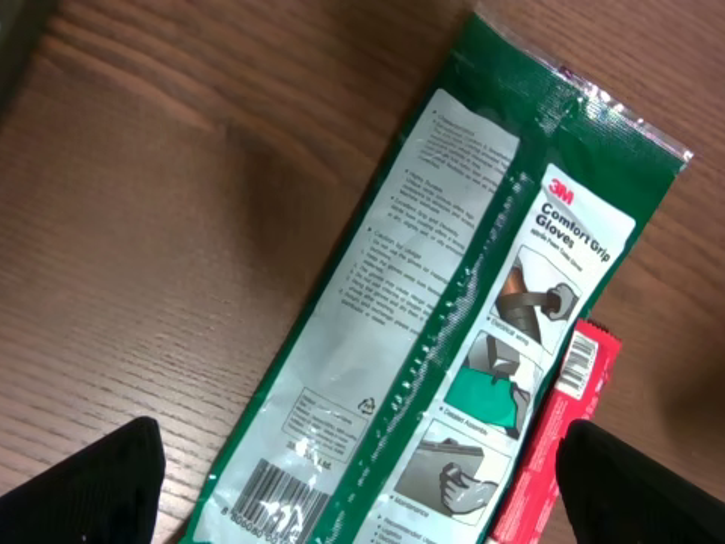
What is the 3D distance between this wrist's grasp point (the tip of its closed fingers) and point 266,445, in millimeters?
140

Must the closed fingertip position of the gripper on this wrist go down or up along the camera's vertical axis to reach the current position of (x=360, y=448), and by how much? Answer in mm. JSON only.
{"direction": "down", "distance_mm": 47}

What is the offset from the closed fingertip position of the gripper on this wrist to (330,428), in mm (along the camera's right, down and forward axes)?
(-13, 37, 128)

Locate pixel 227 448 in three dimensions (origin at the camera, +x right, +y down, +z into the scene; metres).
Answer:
(-0.062, 0.081, 0.223)

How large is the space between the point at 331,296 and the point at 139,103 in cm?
12.5

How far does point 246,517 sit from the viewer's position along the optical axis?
219mm

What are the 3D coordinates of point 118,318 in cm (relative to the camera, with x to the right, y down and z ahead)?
(-11.1, 2.1, 22.1)

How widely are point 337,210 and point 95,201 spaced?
11.1 cm

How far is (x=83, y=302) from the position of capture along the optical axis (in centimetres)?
21.8

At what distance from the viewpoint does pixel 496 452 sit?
0.783ft

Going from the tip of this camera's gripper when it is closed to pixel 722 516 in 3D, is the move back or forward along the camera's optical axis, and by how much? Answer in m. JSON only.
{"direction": "back", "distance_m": 0.035}

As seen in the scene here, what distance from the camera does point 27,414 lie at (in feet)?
0.701

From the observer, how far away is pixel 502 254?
240 millimetres

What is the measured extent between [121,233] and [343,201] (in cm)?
10.4

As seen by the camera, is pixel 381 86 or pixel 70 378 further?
pixel 381 86

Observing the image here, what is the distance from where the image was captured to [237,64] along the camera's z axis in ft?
0.764

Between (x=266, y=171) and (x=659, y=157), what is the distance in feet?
0.672

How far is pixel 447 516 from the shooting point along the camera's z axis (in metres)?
0.235

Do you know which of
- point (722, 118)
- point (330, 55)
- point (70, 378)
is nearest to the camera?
point (70, 378)

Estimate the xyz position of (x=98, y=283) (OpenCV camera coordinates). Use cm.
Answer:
(-11.9, 0.5, 22.0)

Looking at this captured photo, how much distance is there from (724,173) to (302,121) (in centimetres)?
24.8

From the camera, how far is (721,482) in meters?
0.286

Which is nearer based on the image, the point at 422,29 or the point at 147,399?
the point at 147,399

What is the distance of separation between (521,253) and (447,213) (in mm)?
43

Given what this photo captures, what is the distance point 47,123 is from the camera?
0.216m

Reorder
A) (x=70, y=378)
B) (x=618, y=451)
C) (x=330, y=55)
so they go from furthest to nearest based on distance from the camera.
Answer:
1. (x=330, y=55)
2. (x=70, y=378)
3. (x=618, y=451)
